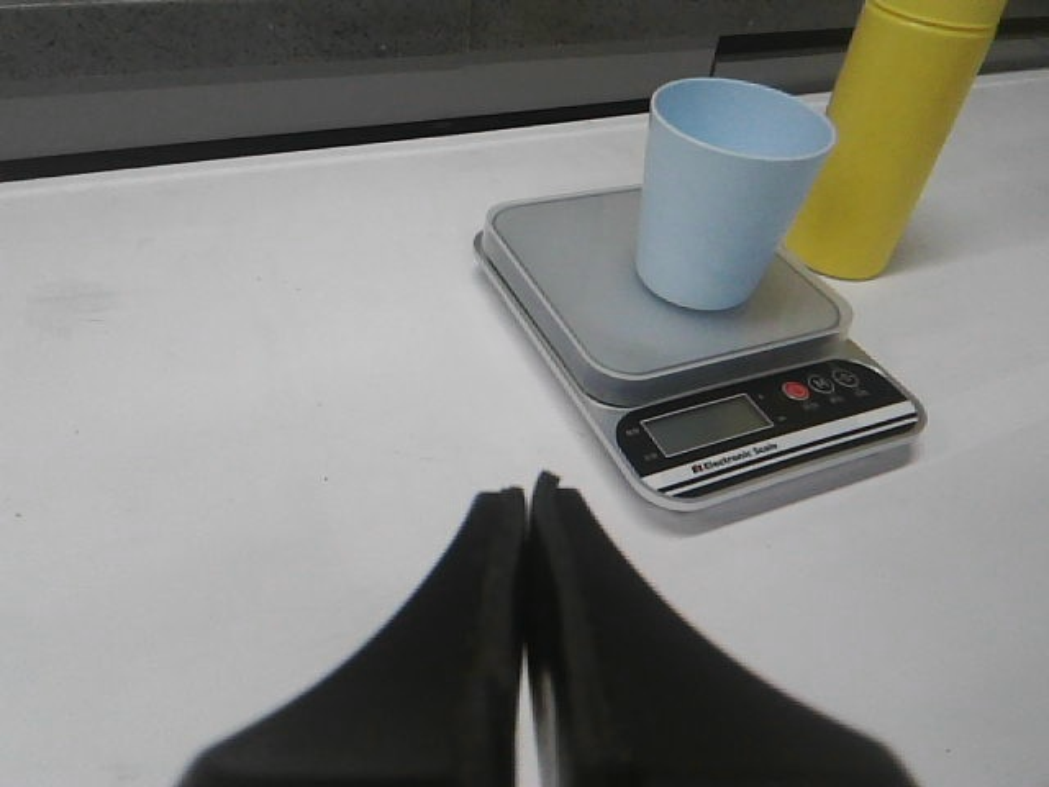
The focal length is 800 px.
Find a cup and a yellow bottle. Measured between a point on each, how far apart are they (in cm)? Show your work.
Cup: pixel (762, 171), depth ≈ 30.9 cm
Yellow bottle: pixel (915, 56), depth ≈ 38.8 cm
Difference in the image plane ≈ 12.0 cm
Depth difference = 38.8 - 30.9 = 7.9 cm
Distance = sqrt(difference in the image plane^2 + depth difference^2) = sqrt(12.0^2 + 7.9^2) = 14.4 cm
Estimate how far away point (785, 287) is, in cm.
39.2
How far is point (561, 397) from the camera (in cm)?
37.3
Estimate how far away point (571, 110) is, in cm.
61.5
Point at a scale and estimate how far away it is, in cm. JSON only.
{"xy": [712, 405], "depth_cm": 34.7}
